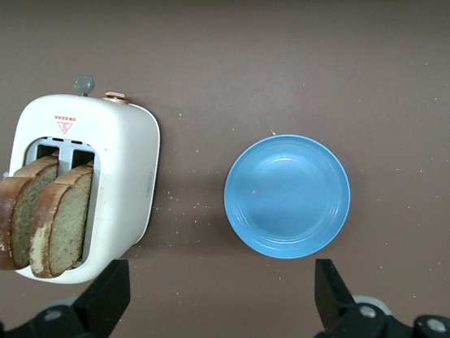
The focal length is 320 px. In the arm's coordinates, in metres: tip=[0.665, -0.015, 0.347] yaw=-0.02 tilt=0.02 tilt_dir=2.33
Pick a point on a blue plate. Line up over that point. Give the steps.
Blue plate: pixel (287, 191)
Going straight down, the gripper lands at: (240, 170)
Gap right in the picture ≈ 0.076 m
Gap up in the picture ≈ -0.038 m
Picture right, in the arm's axes = (cos(yaw), sin(yaw)) = (cos(-0.02), sin(-0.02)) = (1.000, -0.020)
Picture up, in the arm's axes = (-sin(yaw), cos(yaw)) = (0.020, 1.000)
Move = gap right * picture right + gap up * picture up = 0.076 * (1.000, -0.020) + (-0.038) * (0.020, 1.000) = (0.075, -0.040) m
New position = tip + move = (0.665, -0.015) + (0.075, -0.040) = (0.740, -0.055) m
Distance to move = sqrt(0.075^2 + (-0.040)^2) = 0.085 m
Lined up before the move (within 0.02 m)? 0.085 >= 0.02, so no
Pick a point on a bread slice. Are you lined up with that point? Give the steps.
Bread slice: pixel (17, 193)
Going straight down, the gripper lands at: (240, 170)
Gap right in the picture ≈ -0.205 m
Gap up in the picture ≈ 0.012 m (as if seen from straight overhead; perspective puts the point's pixel below the landing spot)
Picture right, in the arm's axes = (cos(yaw), sin(yaw)) = (cos(-0.02), sin(-0.02)) = (1.000, -0.020)
Picture up, in the arm's axes = (-sin(yaw), cos(yaw)) = (0.020, 1.000)
Move = gap right * picture right + gap up * picture up = -0.205 * (1.000, -0.020) + 0.012 * (0.020, 1.000) = (-0.205, 0.016) m
New position = tip + move = (0.665, -0.015) + (-0.205, 0.016) = (0.460, 0.001) m
Distance to move = sqrt((-0.205)^2 + 0.016^2) = 0.206 m
Lined up (within 0.02 m)? 0.206 >= 0.02, so no
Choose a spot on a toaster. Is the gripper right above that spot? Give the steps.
Toaster: pixel (107, 131)
Going straight down, the gripper lands at: (240, 170)
Gap right in the picture ≈ -0.145 m
Gap up in the picture ≈ 0.068 m
Picture right, in the arm's axes = (cos(yaw), sin(yaw)) = (cos(-0.02), sin(-0.02)) = (1.000, -0.020)
Picture up, in the arm's axes = (-sin(yaw), cos(yaw)) = (0.020, 1.000)
Move = gap right * picture right + gap up * picture up = -0.145 * (1.000, -0.020) + 0.068 * (0.020, 1.000) = (-0.144, 0.071) m
New position = tip + move = (0.665, -0.015) + (-0.144, 0.071) = (0.521, 0.056) m
Distance to move = sqrt((-0.144)^2 + 0.071^2) = 0.161 m
Lined up (within 0.02 m)? 0.161 >= 0.02, so no
